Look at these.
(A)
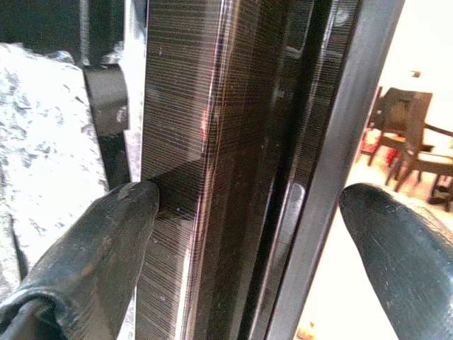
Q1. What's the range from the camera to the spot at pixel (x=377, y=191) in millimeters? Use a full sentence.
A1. The spot at pixel (x=377, y=191) is at a depth of 91 mm.

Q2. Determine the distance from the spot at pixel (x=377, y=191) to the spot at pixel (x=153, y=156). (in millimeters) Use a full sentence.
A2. Measured point to point, the spot at pixel (x=377, y=191) and the spot at pixel (x=153, y=156) are 75 mm apart.

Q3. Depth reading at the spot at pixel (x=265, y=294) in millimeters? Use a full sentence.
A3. The range from the camera to the spot at pixel (x=265, y=294) is 153 mm.

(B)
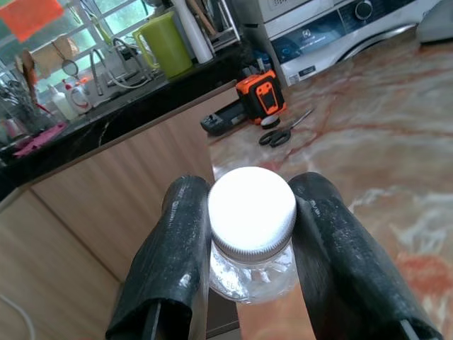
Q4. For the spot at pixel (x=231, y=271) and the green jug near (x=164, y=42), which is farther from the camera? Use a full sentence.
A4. Comparing the green jug near (x=164, y=42) and the spot at pixel (x=231, y=271), the more distant object is the green jug near (x=164, y=42).

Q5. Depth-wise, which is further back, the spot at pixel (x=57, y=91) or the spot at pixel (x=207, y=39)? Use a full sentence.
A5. Of the spot at pixel (x=57, y=91) and the spot at pixel (x=207, y=39), the one with the larger depth is the spot at pixel (x=57, y=91).

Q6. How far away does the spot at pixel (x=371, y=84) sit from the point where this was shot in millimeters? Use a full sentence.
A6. Seen from the camera, the spot at pixel (x=371, y=84) lies at a depth of 543 mm.

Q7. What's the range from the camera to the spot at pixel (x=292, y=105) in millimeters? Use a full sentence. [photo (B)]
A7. The spot at pixel (x=292, y=105) is at a depth of 626 mm.

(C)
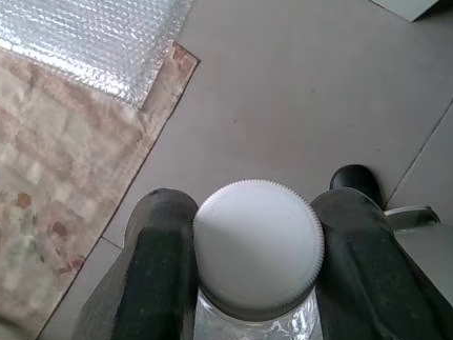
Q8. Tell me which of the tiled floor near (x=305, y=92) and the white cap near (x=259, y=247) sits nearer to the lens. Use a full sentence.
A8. When the tiled floor near (x=305, y=92) and the white cap near (x=259, y=247) are compared by distance to the camera, the closer is the white cap.

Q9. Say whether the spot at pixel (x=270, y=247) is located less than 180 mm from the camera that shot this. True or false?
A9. true

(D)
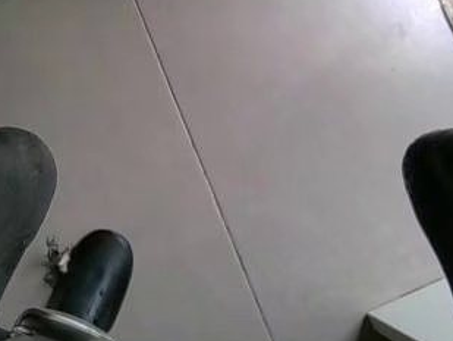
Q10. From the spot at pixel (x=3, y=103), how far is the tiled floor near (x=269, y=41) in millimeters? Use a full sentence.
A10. The vector from the spot at pixel (x=3, y=103) to the tiled floor near (x=269, y=41) has a length of 319 mm.

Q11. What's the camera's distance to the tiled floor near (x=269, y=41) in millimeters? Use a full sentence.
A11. Along the camera's viewing axis, the tiled floor near (x=269, y=41) is 696 mm out.

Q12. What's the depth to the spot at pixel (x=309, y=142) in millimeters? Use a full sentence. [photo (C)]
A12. Looking through the camera, the spot at pixel (x=309, y=142) is about 615 mm away.

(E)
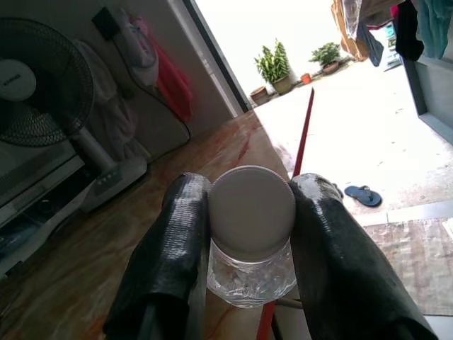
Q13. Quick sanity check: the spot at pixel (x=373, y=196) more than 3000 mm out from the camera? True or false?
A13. false

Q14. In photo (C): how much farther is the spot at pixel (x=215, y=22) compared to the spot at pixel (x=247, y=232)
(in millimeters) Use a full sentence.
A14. Relative to the camera, the spot at pixel (x=215, y=22) is deeper than the spot at pixel (x=247, y=232) by 527 mm.

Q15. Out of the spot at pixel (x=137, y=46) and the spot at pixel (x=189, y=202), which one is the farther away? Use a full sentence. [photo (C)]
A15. In terms of distance to the camera, between the spot at pixel (x=137, y=46) and the spot at pixel (x=189, y=202) the larger belongs to the spot at pixel (x=137, y=46).

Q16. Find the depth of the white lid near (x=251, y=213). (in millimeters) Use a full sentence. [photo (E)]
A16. The distance from the camera to the white lid near (x=251, y=213) comes out to 86 mm.

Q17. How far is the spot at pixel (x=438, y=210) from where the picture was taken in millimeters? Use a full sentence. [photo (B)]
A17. Relative to the camera, the spot at pixel (x=438, y=210) sits at a depth of 262 mm.

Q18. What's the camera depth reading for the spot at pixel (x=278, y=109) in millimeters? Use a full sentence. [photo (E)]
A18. The distance between the lens and the spot at pixel (x=278, y=109) is 747 mm.

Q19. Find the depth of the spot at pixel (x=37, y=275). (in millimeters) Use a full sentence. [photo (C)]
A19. Seen from the camera, the spot at pixel (x=37, y=275) lies at a depth of 685 mm.

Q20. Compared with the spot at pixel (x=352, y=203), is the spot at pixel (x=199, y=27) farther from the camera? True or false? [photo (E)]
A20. false

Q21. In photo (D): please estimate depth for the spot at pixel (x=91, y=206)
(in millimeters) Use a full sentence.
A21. The spot at pixel (x=91, y=206) lies at roughly 669 mm from the camera.

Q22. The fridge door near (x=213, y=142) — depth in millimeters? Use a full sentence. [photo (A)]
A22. Seen from the camera, the fridge door near (x=213, y=142) lies at a depth of 86 mm.

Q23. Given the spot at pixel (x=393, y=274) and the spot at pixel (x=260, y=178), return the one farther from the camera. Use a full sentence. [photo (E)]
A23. Looking at the spot at pixel (x=393, y=274) and the spot at pixel (x=260, y=178), the one further back is the spot at pixel (x=260, y=178).

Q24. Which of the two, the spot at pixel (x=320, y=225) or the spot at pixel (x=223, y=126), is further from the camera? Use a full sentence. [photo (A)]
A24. Out of the spot at pixel (x=320, y=225) and the spot at pixel (x=223, y=126), the one further from the camera is the spot at pixel (x=320, y=225).

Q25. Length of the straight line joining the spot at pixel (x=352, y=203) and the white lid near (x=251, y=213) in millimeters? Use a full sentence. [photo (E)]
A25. From the spot at pixel (x=352, y=203) to the white lid near (x=251, y=213) it is 1419 mm.

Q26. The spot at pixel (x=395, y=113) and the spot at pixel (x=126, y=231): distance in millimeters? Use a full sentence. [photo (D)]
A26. The actual distance between the spot at pixel (x=395, y=113) and the spot at pixel (x=126, y=231) is close to 337 mm.

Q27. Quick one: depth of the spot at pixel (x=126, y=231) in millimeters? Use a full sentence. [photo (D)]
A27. Relative to the camera, the spot at pixel (x=126, y=231) sits at a depth of 671 mm.

